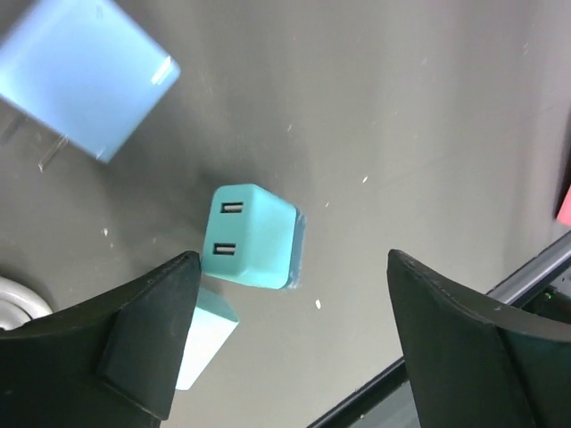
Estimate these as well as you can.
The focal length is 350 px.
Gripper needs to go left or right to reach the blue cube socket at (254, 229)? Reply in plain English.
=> With the gripper as reference, the blue cube socket at (254, 229) sits to the left.
